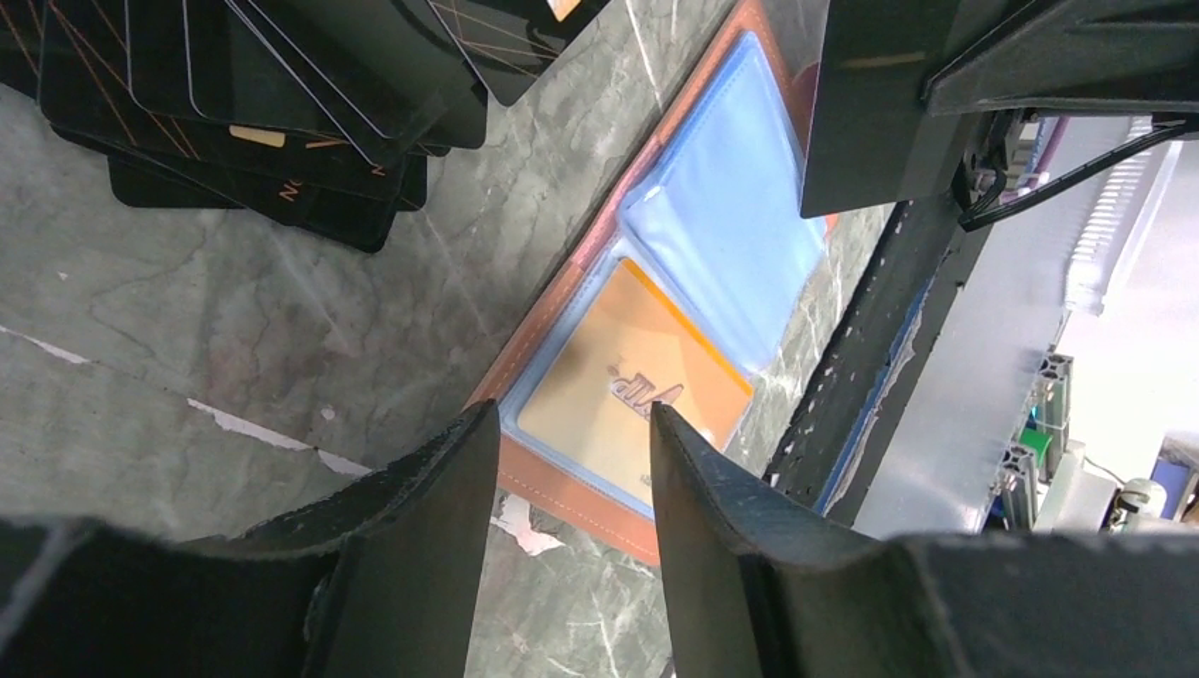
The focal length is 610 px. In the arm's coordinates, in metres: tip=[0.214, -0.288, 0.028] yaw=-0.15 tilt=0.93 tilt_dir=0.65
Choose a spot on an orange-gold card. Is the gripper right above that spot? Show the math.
Orange-gold card: at (638, 359)
Where the gripper would land: (544, 401)
Offset right in the image ≈ 0.034 m
Offset up in the image ≈ 0.005 m
Image right, in the arm's axes = (cos(yaw), sin(yaw)) = (cos(-0.15), sin(-0.15)) = (0.989, -0.149)
Image up, in the arm's axes = (-sin(yaw), cos(yaw)) = (0.149, 0.989)
Move = offset right · image right + offset up · image up = 0.034 · (0.989, -0.149) + 0.005 · (0.149, 0.989) = (0.034, 0.000) m
Goal = tip + move = (0.214, -0.288) + (0.034, 0.000) = (0.248, -0.288) m
Length of the move = √(0.034² + 0.000²) = 0.034 m
Lined up (within 0.02 m)? 0.034 ≥ 0.02, so no
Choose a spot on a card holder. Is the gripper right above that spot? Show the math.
Card holder: at (713, 225)
Where the gripper would land: (544, 401)
Offset right in the image ≈ 0.064 m
Offset up in the image ≈ 0.042 m
Image right, in the arm's axes = (cos(yaw), sin(yaw)) = (cos(-0.15), sin(-0.15)) = (0.989, -0.149)
Image up, in the arm's axes = (-sin(yaw), cos(yaw)) = (0.149, 0.989)
Move = offset right · image right + offset up · image up = 0.064 · (0.989, -0.149) + 0.042 · (0.149, 0.989) = (0.070, 0.032) m
Goal = tip + move = (0.214, -0.288) + (0.070, 0.032) = (0.284, -0.256) m
Length of the move = √(0.070² + 0.032²) = 0.077 m
Lined up (within 0.02 m)? 0.077 ≥ 0.02, so no
